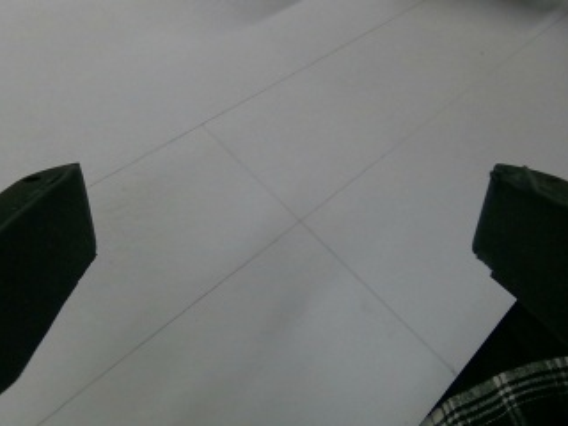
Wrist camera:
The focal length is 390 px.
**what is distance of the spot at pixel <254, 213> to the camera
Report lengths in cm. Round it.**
22cm.

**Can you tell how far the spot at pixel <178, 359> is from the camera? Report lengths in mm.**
174mm.

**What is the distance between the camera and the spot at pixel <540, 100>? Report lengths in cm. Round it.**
30cm.

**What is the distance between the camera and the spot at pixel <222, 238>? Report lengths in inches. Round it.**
8in.

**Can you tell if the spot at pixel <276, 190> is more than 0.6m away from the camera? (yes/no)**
No.

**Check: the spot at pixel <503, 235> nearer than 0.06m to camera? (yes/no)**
No.

